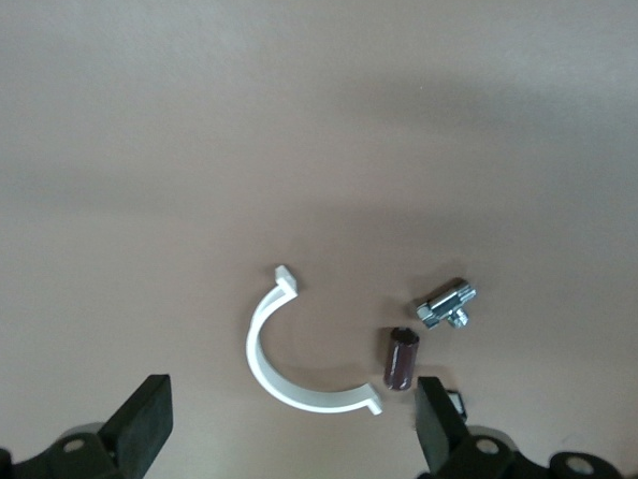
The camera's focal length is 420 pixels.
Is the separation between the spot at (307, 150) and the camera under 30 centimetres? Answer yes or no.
No.
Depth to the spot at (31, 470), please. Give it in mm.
I'd say 102 millimetres.
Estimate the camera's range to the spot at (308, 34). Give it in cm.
32.6 centimetres from the camera.
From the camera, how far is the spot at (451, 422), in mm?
Estimated at 118 millimetres.
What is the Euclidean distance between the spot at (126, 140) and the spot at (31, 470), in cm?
Best guess: 30.8 centimetres.
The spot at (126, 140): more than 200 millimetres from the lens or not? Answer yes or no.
Yes.
